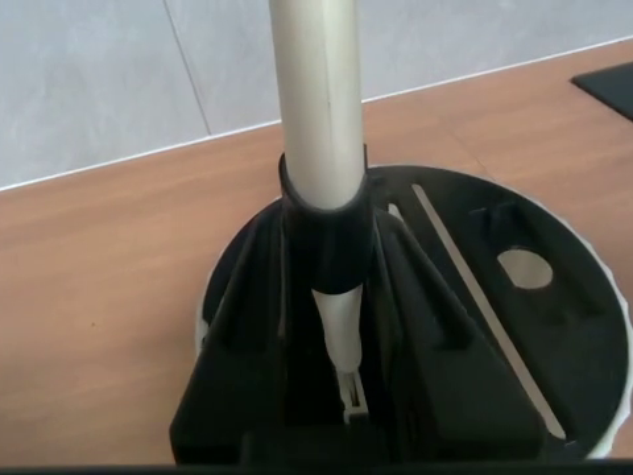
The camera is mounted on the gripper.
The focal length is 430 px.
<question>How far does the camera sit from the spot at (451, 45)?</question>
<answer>Around 0.592 metres.</answer>
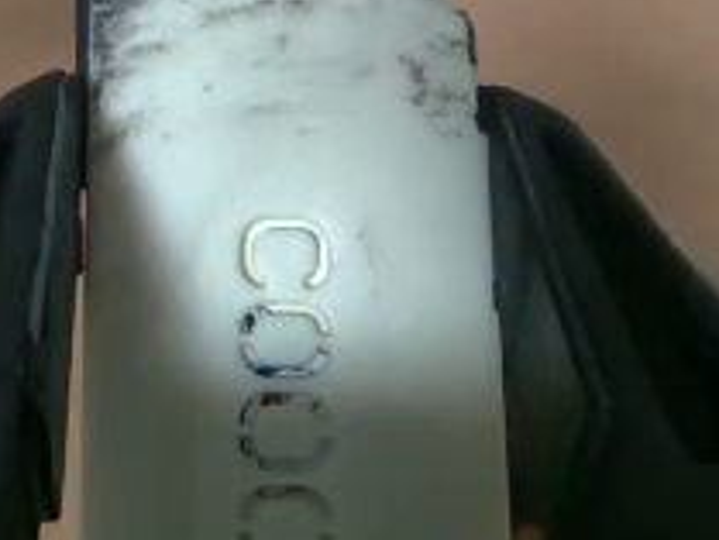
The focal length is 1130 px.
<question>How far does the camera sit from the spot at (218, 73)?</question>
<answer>Around 0.120 metres.</answer>
